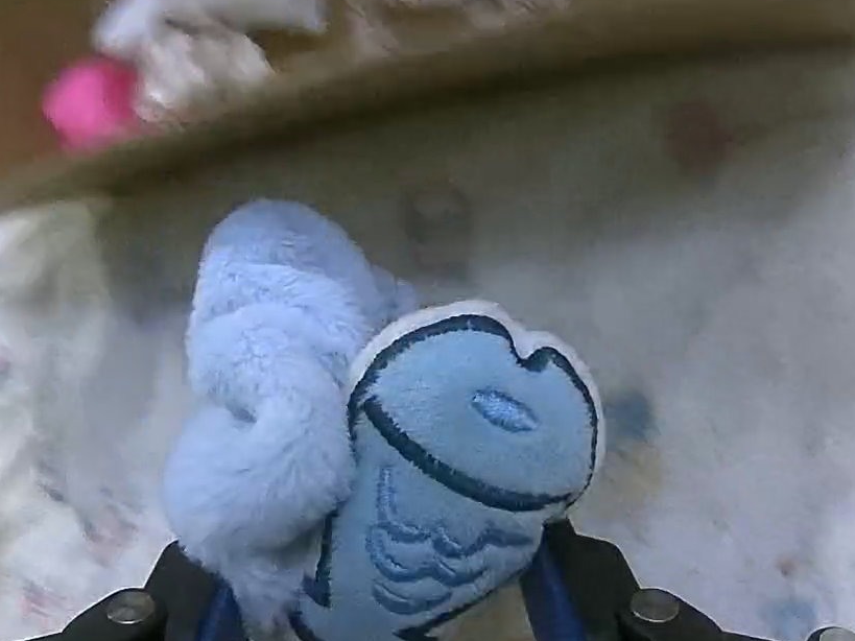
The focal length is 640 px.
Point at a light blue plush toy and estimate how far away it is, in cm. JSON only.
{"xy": [366, 469], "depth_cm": 9.0}
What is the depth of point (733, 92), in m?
0.132
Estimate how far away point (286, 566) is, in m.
0.088
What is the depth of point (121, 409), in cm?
21.6
